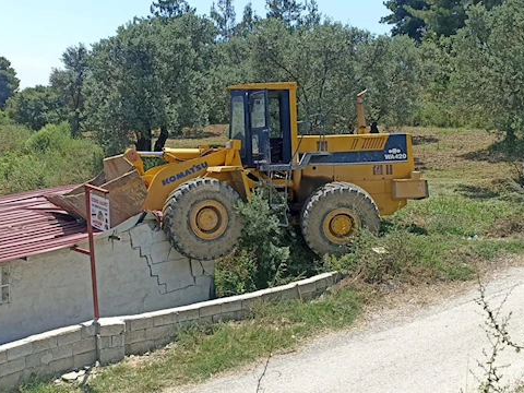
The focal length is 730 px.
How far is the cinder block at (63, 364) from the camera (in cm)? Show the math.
Edges: (48, 370), (74, 362)
Real size ~ 34.5 cm
Size in pixels = sqrt((74 - 48)**2 + (370 - 362)**2) = 27 px
Depth = focal length * real size / size in pixels = 730 * 34.5 / 27 = 932.8 cm
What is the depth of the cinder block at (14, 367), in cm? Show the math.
Edges: (0, 371), (26, 362)
Real size ~ 31.9 cm
Size in pixels = sqrt((26 - 0)**2 + (371 - 362)**2) = 28 px
Depth = focal length * real size / size in pixels = 730 * 31.9 / 28 = 831.7 cm
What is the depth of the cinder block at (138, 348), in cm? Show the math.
Edges: (125, 349), (155, 346)
Real size ~ 40.8 cm
Size in pixels = sqrt((155 - 125)**2 + (349 - 346)**2) = 30 px
Depth = focal length * real size / size in pixels = 730 * 40.8 / 30 = 992.8 cm
